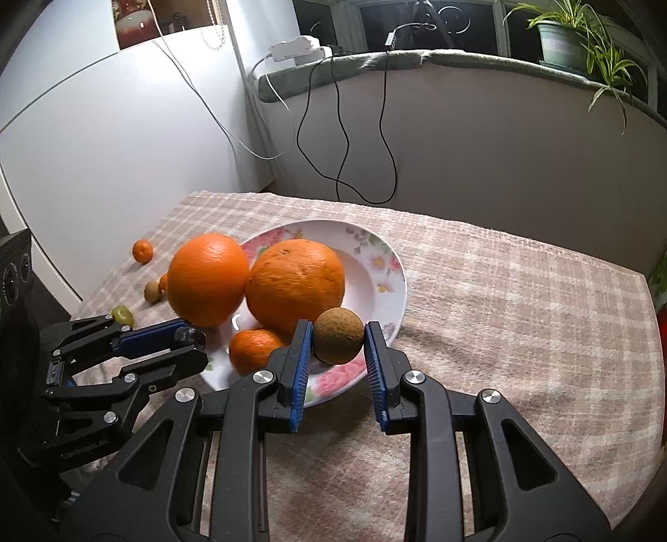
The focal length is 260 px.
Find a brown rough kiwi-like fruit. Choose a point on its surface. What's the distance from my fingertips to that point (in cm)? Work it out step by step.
Where the fingertips would meet: at (337, 333), depth ≈ 12.9 cm
Brown rough kiwi-like fruit: at (339, 341), depth ≈ 11.3 cm
Forward = object depth - fingertip depth = 11.3 - 12.9 = -1.6 cm
Right of the fingertips ≈ 0.1 cm
Down from the fingertips ≈ -0.1 cm
Total distance = √(forward² + right² + down²) = √((-1.6)² + 0.1² + (-0.1)²) = 1.6 cm
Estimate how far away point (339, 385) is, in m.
0.13
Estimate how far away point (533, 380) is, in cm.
12.6
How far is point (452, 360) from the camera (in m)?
0.16
